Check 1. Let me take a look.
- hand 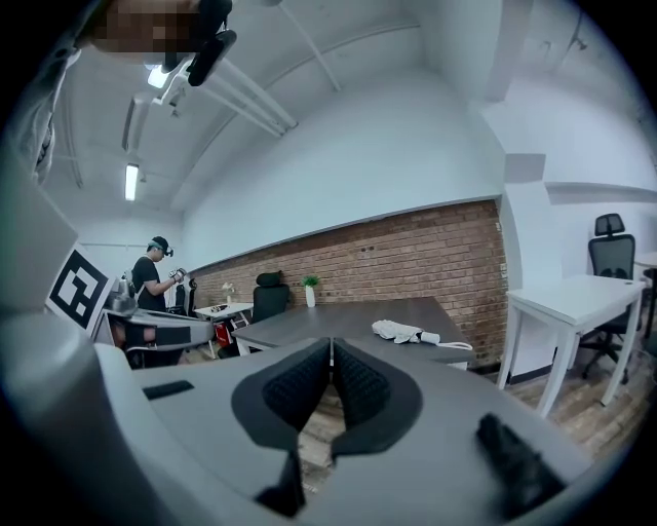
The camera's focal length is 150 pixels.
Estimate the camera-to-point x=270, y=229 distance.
It's about 1.59 meters away.

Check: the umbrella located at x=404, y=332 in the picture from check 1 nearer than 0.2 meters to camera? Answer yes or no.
no

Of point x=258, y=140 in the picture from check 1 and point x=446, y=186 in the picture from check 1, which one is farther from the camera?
The farther one is point x=258, y=140 in the picture from check 1.

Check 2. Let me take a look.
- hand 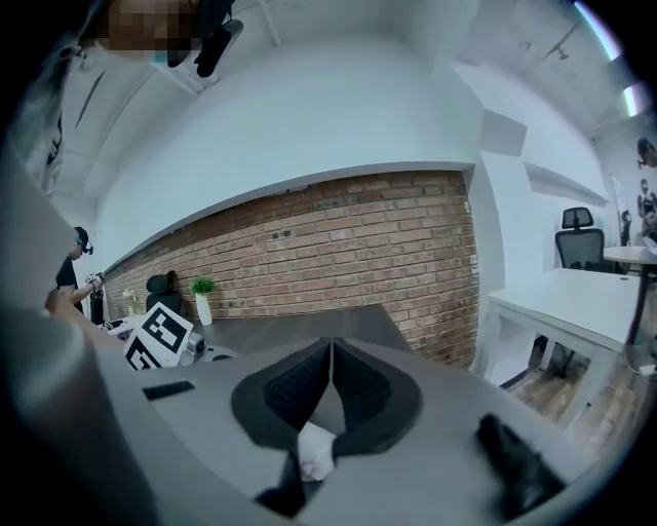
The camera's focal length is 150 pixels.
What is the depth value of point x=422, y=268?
Somewhere near 0.76 meters.

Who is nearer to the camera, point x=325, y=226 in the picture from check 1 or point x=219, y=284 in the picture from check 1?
Point x=325, y=226 in the picture from check 1 is nearer the lens.

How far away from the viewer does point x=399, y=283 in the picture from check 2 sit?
The camera is 0.77 meters from point x=399, y=283 in the picture from check 2.

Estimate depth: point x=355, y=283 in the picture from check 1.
Maybe 1.34 meters.

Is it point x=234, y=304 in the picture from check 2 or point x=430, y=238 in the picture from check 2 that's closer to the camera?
Point x=430, y=238 in the picture from check 2, I think.

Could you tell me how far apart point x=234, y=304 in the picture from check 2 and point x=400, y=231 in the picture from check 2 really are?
1.07 meters

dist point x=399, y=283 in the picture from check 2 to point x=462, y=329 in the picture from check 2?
Around 0.55 meters, point to point.

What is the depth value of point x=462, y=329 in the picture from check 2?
Roughly 0.75 meters.

